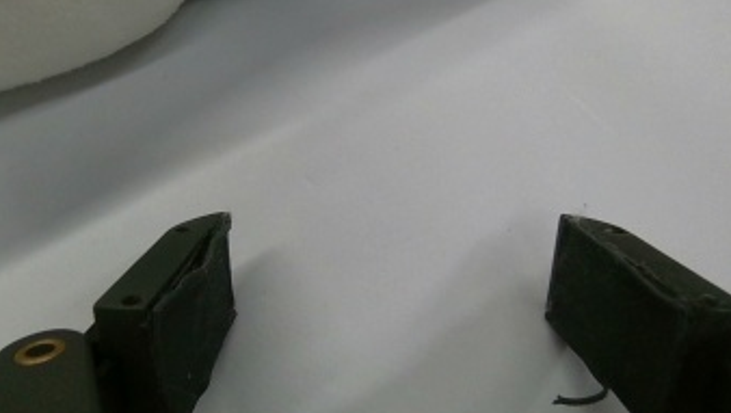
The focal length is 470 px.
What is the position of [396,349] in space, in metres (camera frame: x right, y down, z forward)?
(0.007, 0.031, 0.102)

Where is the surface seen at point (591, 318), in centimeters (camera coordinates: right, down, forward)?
(3.8, 1.9, 8.0)

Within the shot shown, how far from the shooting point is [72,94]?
13.7 cm

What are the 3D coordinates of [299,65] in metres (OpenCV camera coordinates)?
(-0.020, -0.043, 0.145)

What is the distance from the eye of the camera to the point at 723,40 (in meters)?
0.156

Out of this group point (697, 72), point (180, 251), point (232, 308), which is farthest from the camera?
point (697, 72)

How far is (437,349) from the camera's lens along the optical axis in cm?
10.2

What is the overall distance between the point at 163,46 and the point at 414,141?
0.281 feet

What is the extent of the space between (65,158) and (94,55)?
0.102 feet

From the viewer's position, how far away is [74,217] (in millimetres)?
116

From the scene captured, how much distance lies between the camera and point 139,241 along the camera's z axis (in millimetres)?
114

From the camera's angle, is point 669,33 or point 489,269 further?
point 669,33

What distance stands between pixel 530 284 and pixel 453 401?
0.034 meters

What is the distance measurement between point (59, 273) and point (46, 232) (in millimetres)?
14

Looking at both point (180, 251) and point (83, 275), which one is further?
point (83, 275)

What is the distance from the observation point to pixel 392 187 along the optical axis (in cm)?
12.3

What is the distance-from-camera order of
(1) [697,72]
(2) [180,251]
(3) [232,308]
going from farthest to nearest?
(1) [697,72] > (3) [232,308] > (2) [180,251]

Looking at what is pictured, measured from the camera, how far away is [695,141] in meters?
0.134

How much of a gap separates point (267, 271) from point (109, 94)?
0.076m

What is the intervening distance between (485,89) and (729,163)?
0.069 meters

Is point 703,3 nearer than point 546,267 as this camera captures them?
No

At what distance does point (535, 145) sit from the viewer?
0.132 metres

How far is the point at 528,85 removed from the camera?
0.470ft
